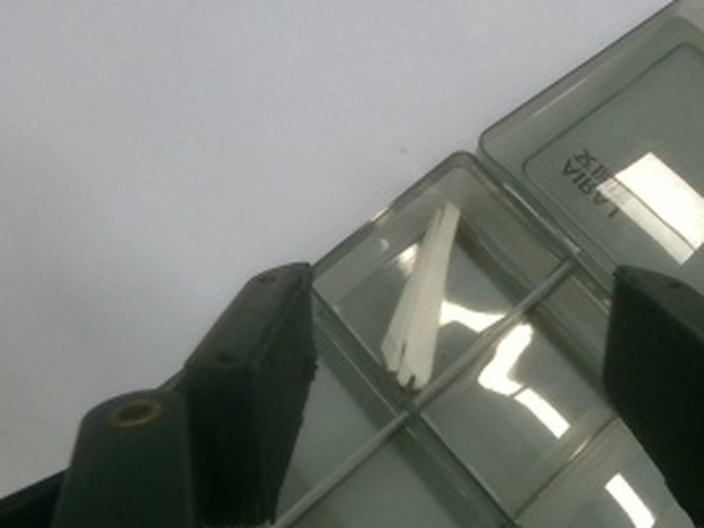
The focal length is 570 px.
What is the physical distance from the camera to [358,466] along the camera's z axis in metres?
0.190

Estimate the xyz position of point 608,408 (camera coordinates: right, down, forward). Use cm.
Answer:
(8.8, 5.0, 18.8)

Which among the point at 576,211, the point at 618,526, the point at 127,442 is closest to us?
the point at 127,442

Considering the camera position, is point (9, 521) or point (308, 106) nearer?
point (9, 521)

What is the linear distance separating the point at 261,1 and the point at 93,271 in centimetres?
13.3

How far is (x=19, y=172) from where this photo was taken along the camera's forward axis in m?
0.236

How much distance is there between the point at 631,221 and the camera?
203 millimetres

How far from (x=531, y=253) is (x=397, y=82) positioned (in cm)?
9.0

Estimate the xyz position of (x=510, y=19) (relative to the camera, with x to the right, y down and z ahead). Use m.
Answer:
(0.068, -0.105, 0.238)

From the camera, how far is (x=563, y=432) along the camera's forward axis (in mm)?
188

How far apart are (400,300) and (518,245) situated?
48mm

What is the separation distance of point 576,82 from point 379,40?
0.273 feet

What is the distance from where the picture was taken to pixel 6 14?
0.848ft

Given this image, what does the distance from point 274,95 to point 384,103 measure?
0.045 meters

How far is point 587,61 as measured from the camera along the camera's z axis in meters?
0.227

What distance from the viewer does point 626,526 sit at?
6.98 inches

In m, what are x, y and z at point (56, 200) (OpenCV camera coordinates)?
(-0.113, -0.024, 0.231)

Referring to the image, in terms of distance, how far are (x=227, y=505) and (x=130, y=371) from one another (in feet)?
0.493

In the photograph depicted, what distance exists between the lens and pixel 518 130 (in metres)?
0.217

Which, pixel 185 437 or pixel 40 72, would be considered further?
pixel 40 72

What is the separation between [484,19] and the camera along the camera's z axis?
9.42 inches

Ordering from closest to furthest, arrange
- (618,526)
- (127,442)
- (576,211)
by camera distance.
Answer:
(127,442)
(618,526)
(576,211)

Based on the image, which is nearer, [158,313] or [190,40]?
[158,313]
